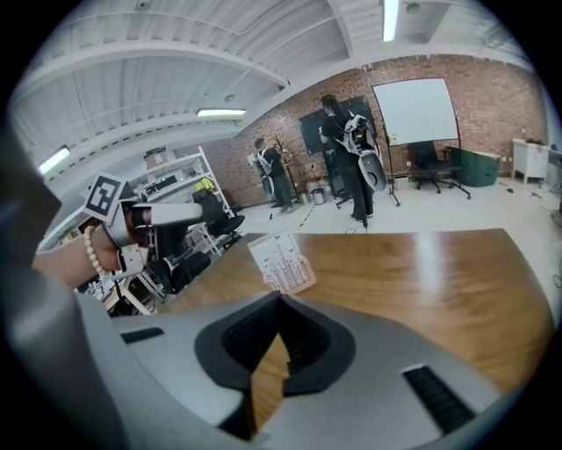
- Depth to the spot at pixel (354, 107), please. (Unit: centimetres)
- Around 148.6 cm.
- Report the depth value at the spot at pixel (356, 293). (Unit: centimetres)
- Its depth is about 21.9 cm.
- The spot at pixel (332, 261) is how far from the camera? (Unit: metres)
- 0.318 m from the camera.
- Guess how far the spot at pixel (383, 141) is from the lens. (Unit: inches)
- The spot at pixel (383, 141) sits about 77.0 in away.
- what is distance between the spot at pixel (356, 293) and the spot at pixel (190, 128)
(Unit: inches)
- Roughly 158.6 in.
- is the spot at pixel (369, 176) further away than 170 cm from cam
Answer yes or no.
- No.
